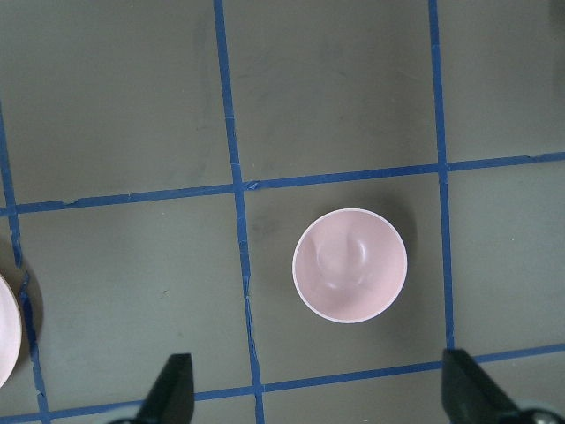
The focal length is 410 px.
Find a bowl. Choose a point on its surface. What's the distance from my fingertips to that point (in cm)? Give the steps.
Where the fingertips would meet: at (314, 361), depth ≈ 16.0 cm
Bowl: at (350, 261), depth ≈ 46.8 cm
Ahead = object depth − fingertip depth = 46.8 − 16.0 = 30.8 cm
Right of the fingertips ≈ 6.3 cm
Down from the fingertips ≈ -0.4 cm
Distance = √(ahead² + right² + down²) = √(30.8² + 6.3² + (-0.4)²) = 31.4 cm
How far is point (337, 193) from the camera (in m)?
0.463
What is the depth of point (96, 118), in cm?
43.1
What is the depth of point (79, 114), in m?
0.429
